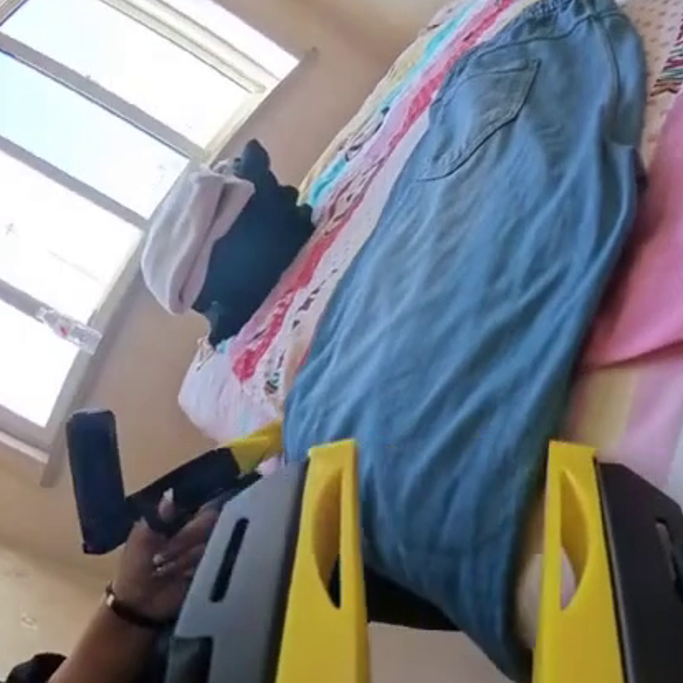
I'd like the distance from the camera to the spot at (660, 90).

24.1 cm

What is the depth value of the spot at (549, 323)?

17.5 cm

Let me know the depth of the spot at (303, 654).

6.2 cm

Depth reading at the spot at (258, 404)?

47.4 cm

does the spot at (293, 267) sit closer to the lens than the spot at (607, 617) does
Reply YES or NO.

NO

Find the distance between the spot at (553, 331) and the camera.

17.0 cm

